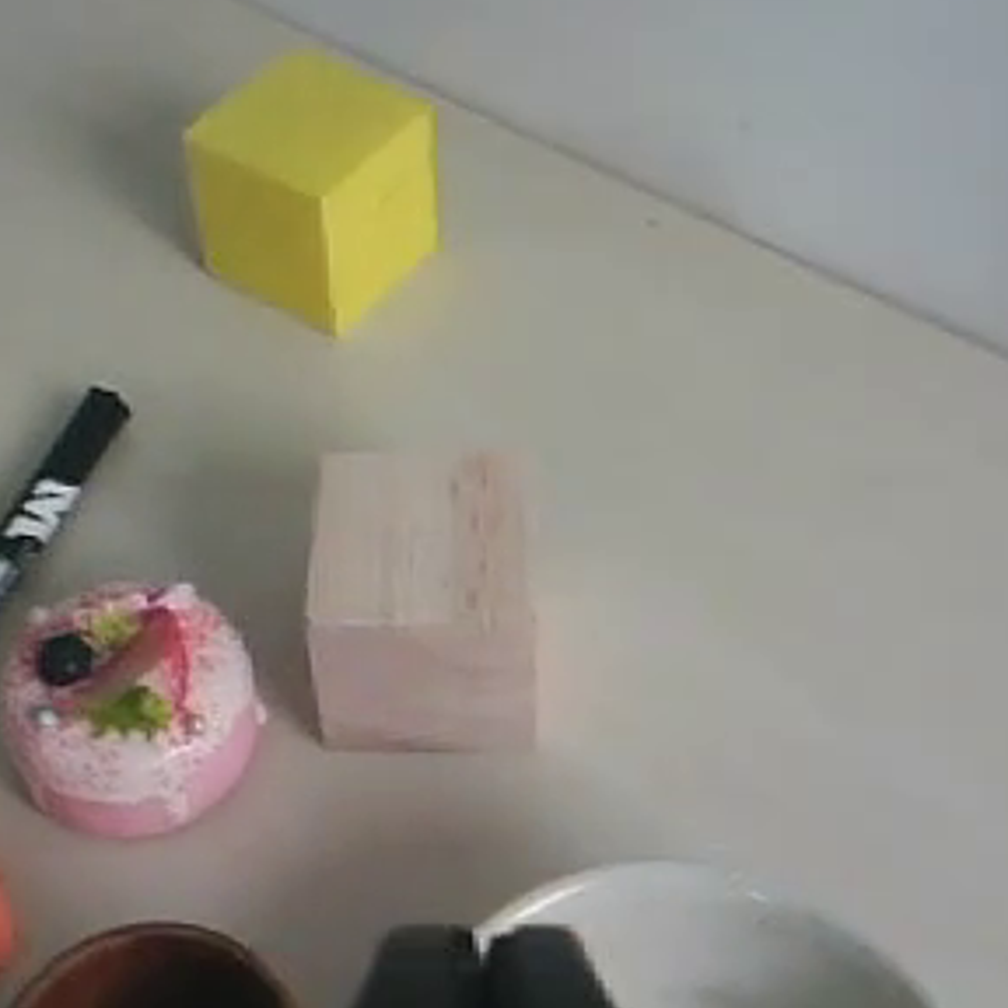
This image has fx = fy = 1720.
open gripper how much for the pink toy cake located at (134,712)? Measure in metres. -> 0.065 m
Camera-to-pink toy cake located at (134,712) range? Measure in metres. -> 0.440 m
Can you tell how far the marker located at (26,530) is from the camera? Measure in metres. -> 0.525 m
